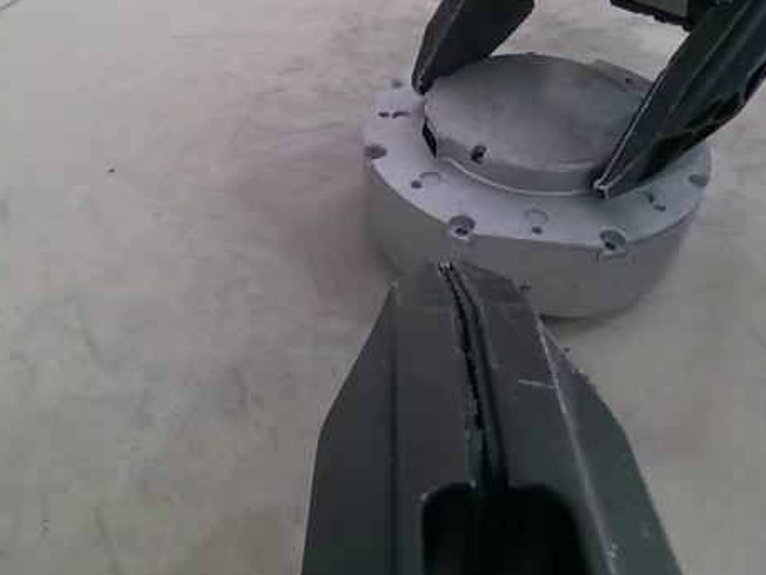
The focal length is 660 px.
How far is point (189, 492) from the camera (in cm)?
12.9
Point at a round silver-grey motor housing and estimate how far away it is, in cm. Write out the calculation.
Location: (482, 166)
Opposite edges: (365, 125), (689, 223)
Apparent size = sqrt((689 - 365)^2 + (223 - 125)^2) = 338 px
Actual size ≈ 8.7 cm
Depth = focal length * actual size / apparent size = 660 * 8.7 / 338 = 17.0 cm
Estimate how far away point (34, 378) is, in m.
0.149
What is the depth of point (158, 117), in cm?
22.8
